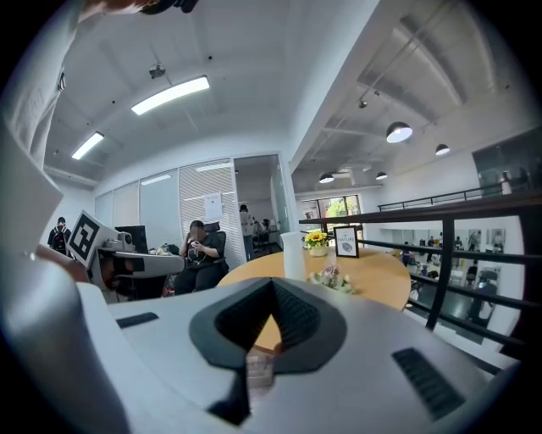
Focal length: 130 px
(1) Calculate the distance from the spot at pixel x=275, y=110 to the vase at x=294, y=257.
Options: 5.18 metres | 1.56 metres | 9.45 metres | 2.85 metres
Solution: 2.85 metres
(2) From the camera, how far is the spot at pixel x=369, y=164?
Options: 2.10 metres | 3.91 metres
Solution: 3.91 metres
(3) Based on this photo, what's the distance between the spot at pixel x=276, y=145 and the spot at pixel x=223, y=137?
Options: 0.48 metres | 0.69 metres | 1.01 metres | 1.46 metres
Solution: 1.01 metres
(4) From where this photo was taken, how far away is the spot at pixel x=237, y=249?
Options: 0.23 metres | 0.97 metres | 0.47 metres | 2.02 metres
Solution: 2.02 metres
